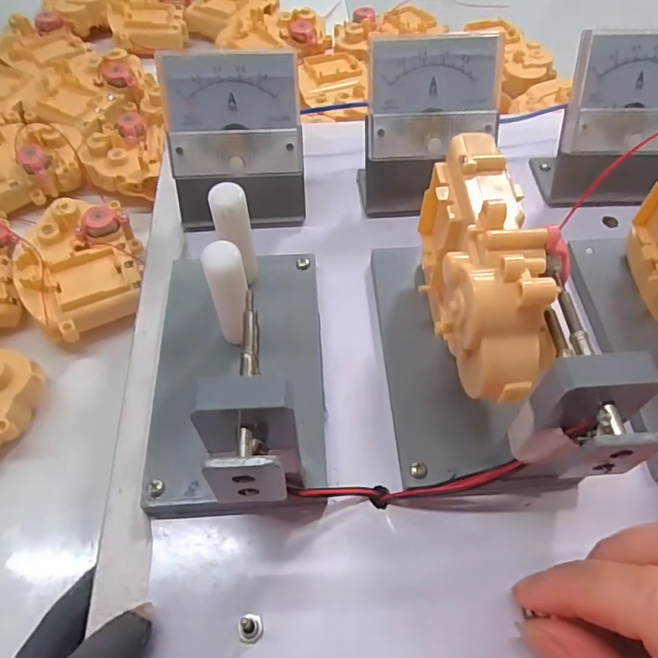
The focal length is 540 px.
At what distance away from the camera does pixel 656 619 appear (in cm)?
14.4

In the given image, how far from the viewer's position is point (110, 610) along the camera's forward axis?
7.32 inches

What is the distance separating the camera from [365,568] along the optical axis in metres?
0.194

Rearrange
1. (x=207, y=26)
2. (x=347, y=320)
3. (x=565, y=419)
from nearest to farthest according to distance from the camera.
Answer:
(x=565, y=419), (x=347, y=320), (x=207, y=26)

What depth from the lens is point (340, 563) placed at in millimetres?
195

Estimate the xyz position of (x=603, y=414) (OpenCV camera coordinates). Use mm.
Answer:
(75, 23, 146)

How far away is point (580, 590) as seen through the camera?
0.161 m

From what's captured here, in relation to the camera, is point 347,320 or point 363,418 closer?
point 363,418

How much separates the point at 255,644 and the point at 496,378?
12.0 centimetres

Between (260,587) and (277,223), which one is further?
(277,223)

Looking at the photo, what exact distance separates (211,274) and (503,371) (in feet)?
0.359

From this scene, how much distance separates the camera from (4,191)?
367 millimetres

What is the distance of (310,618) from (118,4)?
0.534 m

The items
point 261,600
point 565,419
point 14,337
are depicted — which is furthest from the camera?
point 14,337

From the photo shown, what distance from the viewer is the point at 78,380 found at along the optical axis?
1.017 ft

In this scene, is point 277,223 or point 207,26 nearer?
point 277,223

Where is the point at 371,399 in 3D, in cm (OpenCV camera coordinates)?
(1.8, 3.0, 23.2)

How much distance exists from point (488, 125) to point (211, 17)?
0.356 m

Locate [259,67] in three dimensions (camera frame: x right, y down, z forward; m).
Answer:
(-0.032, -0.121, 0.248)

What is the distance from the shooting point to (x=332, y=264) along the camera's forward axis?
0.274m

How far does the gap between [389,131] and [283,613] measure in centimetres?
21.5

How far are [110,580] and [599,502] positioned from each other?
0.184 metres

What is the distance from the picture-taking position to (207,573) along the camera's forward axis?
0.192 m
